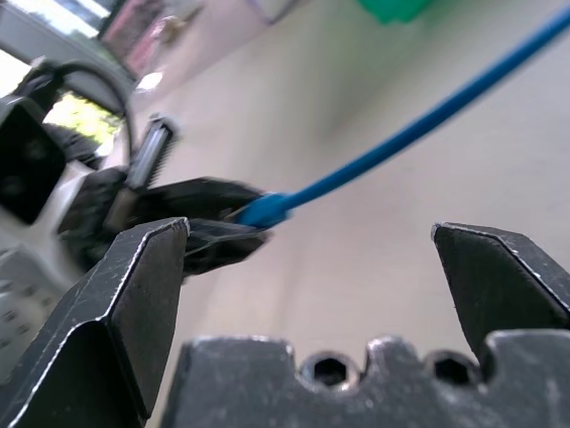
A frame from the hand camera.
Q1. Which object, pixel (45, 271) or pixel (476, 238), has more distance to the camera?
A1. pixel (45, 271)

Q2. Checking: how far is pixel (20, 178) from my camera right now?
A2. 16.4 centimeters

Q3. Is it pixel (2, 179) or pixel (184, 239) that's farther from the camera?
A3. pixel (2, 179)

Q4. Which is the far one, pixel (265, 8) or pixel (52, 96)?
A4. pixel (265, 8)

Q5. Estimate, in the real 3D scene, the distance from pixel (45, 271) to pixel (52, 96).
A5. 8.4 centimeters

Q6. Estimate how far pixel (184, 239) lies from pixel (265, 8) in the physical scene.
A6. 39.1 centimeters

